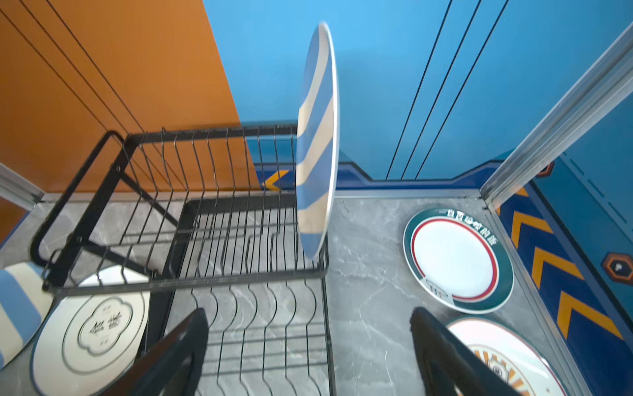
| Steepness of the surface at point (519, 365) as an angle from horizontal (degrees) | 14° |
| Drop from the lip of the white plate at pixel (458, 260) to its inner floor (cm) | 1.9 centimeters |
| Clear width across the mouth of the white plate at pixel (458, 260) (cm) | 18.4 centimeters |
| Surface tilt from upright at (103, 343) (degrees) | 90° |
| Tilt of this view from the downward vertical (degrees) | 35° |
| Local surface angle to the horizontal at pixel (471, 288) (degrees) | 12° |
